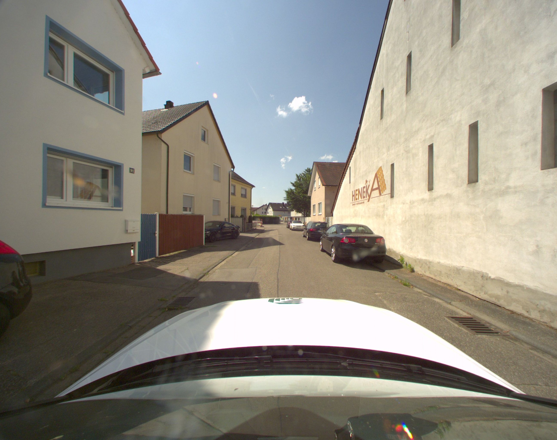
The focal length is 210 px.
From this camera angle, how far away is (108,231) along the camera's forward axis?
593 centimetres

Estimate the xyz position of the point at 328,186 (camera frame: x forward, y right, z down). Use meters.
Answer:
(21.94, 4.82, -3.33)

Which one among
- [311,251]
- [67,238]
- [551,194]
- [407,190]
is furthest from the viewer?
[311,251]

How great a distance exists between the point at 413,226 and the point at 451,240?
1.49m

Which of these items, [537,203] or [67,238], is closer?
[537,203]

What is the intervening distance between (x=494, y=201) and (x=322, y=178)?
1873 cm

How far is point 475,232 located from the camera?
14.0ft

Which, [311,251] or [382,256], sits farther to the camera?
[311,251]

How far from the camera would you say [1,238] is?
2.62 metres

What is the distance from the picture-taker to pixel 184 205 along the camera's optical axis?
47.3 feet

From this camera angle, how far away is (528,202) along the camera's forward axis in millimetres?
3358

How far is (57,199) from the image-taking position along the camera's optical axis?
5.13 meters

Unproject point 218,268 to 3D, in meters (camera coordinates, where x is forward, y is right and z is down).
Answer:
(6.74, -2.06, 1.58)

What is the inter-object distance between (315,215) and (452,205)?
2193 cm

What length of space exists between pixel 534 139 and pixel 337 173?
67.8ft

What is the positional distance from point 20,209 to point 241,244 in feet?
30.8

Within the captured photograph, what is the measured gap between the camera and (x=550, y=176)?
3075 mm

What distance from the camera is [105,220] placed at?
5.86 metres

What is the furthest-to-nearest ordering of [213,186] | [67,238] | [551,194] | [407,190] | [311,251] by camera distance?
[213,186], [311,251], [407,190], [67,238], [551,194]

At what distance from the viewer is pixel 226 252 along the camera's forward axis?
947 centimetres

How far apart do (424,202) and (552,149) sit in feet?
9.07

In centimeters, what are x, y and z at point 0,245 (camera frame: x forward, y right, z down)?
(259, -350, 33)

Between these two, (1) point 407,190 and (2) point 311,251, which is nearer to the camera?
(1) point 407,190
